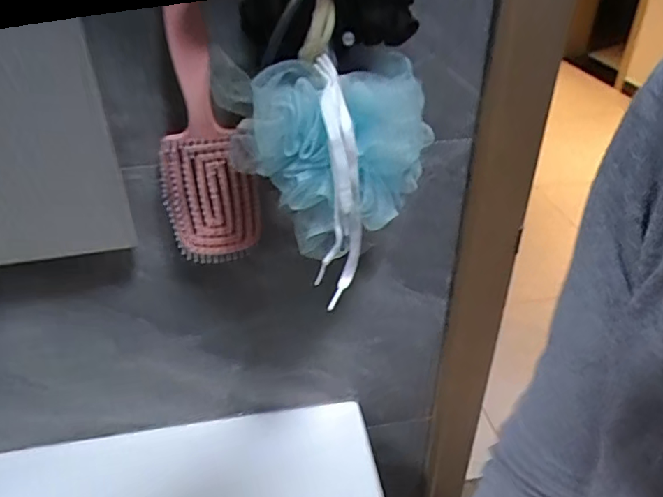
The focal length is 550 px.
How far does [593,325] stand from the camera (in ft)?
0.883

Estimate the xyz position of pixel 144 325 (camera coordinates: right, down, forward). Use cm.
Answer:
(-18.7, 7.8, 54.8)

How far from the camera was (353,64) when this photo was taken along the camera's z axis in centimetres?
36.7

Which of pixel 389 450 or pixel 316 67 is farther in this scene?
pixel 389 450

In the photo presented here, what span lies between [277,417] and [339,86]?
1.450ft

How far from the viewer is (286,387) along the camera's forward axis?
644 mm

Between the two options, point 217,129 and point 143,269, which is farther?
point 143,269

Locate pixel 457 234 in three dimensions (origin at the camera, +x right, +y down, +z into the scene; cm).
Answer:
(13.3, -1.5, 57.3)

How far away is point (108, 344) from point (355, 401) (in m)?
0.301

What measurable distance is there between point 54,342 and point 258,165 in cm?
30.1

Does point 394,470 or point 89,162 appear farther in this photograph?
point 394,470

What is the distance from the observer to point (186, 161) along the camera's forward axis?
43.2 cm

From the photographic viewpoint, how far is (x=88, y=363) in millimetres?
562

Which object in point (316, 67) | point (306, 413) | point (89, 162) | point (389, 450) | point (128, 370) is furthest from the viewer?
point (389, 450)

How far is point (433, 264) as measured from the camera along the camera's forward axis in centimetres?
58.8

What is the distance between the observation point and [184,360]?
0.588m

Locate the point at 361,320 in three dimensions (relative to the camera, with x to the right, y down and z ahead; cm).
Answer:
(3.3, 8.1, 60.9)

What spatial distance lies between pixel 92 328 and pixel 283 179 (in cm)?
27.8

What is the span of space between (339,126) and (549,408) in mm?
214

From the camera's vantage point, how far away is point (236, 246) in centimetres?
49.6

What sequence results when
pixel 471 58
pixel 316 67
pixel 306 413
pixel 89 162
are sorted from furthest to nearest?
pixel 306 413 → pixel 471 58 → pixel 89 162 → pixel 316 67

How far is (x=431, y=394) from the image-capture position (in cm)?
72.4

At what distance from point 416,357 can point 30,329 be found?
0.423 meters
